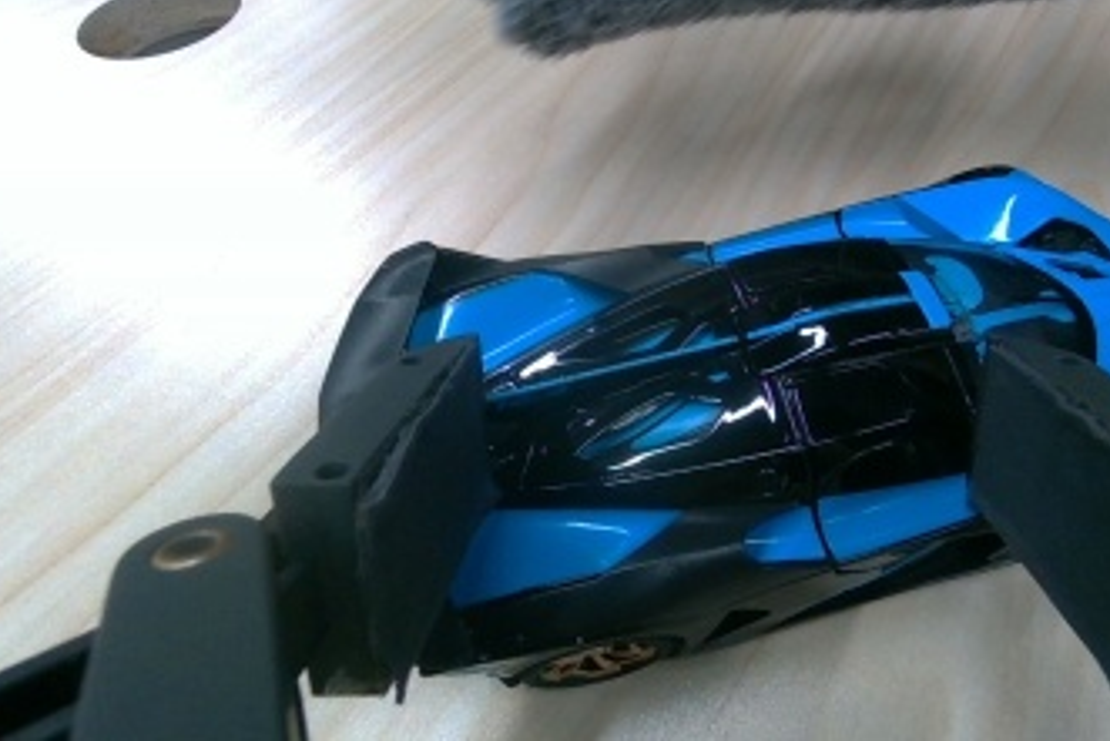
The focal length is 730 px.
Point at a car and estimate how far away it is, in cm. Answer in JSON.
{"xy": [732, 380], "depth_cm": 9.3}
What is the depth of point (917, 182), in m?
0.177
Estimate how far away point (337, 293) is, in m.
0.161
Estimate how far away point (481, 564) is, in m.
0.085
